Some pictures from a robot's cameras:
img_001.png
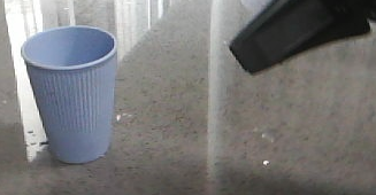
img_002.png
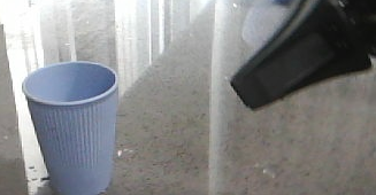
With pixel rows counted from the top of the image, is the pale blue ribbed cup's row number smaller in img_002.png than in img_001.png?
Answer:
no
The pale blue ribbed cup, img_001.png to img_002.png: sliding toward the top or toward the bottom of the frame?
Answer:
toward the bottom
